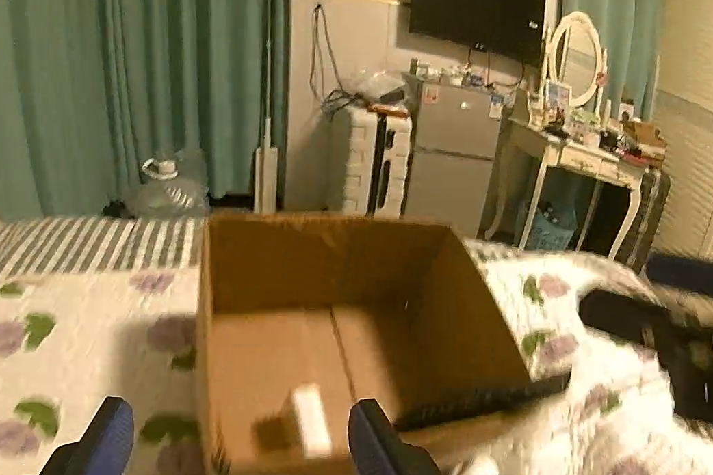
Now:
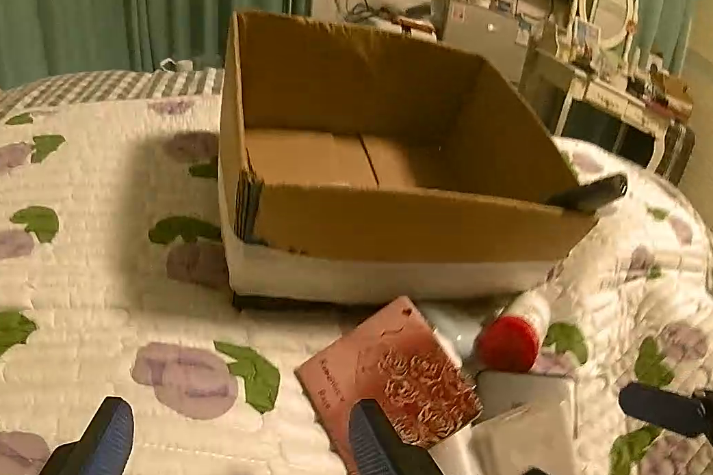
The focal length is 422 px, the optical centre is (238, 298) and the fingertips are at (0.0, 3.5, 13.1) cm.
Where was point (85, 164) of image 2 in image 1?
[77, 350]
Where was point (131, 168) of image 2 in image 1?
[119, 357]
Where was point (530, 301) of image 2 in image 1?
[481, 463]
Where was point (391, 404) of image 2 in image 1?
out of view
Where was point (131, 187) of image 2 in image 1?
[120, 381]
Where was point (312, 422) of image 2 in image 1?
out of view
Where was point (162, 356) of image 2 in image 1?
out of view
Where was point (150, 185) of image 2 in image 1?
[137, 378]
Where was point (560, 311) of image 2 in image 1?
[508, 468]
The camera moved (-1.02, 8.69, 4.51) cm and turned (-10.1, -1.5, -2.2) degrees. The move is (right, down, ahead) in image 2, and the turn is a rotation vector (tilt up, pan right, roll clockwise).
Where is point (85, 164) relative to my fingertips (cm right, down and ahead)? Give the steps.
Same point in image 1: (77, 350)
Lens distortion: too large to triangulate
Estimated depth ≈ 30.6 cm
Right of the camera ≈ -12.1 cm
Down from the camera ≈ -10.6 cm
From the fingertips = (right, down, depth) − fingertips = (-12.1, -10.6, 30.6) − (0.0, 3.5, 13.1) = (-12.1, -14.1, 17.5) cm
If I closed now, would that point be between the fingertips? no
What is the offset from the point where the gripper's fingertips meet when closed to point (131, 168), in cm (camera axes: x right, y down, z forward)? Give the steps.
Same point in image 1: (119, 357)
Lens distortion: too large to triangulate
Estimated depth ≈ 30.7 cm
Right of the camera ≈ -8.2 cm
Down from the camera ≈ -10.0 cm
From the fingertips = (right, down, depth) − fingertips = (-8.2, -10.0, 30.7) − (0.0, 3.5, 13.1) = (-8.2, -13.5, 17.6) cm
If I closed now, would that point be between the fingertips? no
